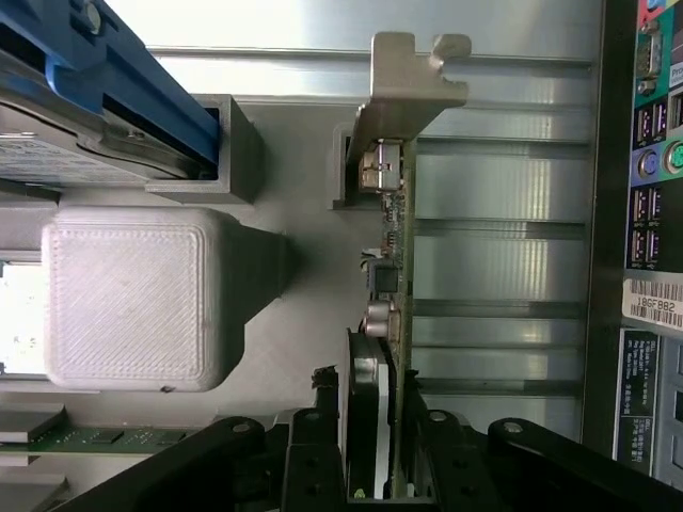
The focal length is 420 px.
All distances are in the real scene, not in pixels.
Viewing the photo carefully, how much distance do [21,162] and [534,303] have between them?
22.0 centimetres

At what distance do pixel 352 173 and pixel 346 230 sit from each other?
4.2 centimetres

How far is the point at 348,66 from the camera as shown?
8.06 inches

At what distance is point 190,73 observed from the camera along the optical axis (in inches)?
8.08

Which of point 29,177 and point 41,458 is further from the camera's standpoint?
point 41,458

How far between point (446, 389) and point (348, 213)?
0.101 meters

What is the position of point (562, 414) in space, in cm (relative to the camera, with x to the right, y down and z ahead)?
(11.2, 7.7, 21.0)

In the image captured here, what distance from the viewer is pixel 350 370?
0.131m

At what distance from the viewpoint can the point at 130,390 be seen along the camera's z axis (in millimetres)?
64

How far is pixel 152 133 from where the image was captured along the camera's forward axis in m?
0.114

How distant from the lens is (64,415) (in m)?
0.204

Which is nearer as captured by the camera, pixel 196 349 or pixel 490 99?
pixel 196 349

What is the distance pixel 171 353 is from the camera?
0.202ft

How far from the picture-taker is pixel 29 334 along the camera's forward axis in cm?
18.7

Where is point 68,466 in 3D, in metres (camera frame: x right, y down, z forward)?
(-0.136, 0.103, 0.207)

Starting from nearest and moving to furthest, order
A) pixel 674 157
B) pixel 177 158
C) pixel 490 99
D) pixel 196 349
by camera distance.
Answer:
pixel 196 349
pixel 177 158
pixel 674 157
pixel 490 99

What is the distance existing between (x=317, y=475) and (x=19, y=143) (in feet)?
0.355
